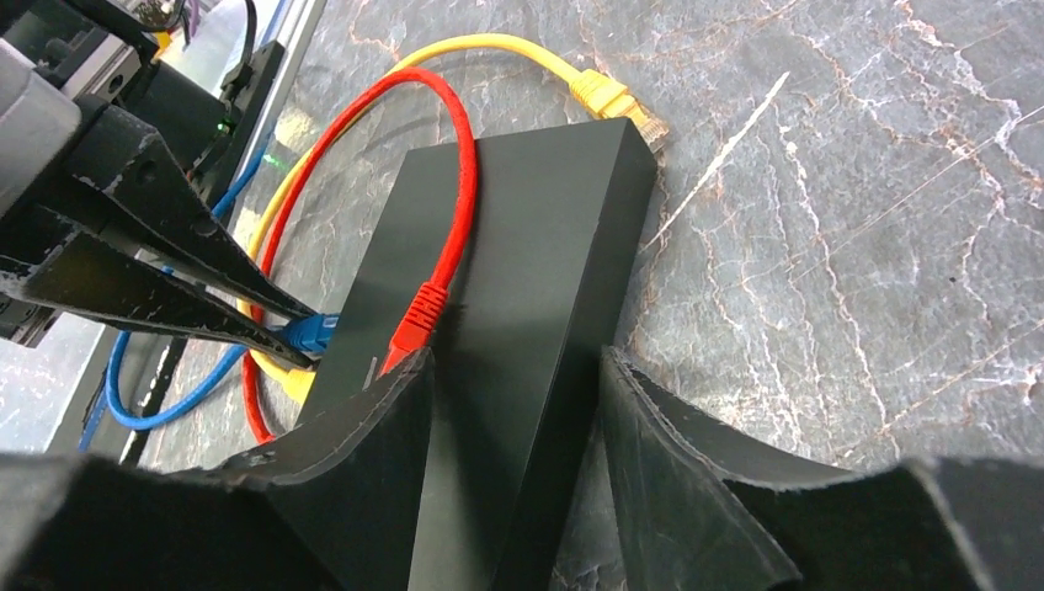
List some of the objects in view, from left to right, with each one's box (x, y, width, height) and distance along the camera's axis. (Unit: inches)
1. red ethernet cable: [243, 68, 235, 374]; 6.1 in
2. yellow ethernet cable: [246, 33, 423, 371]; 7.1 in
3. black rectangular box: [299, 119, 357, 472]; 5.9 in

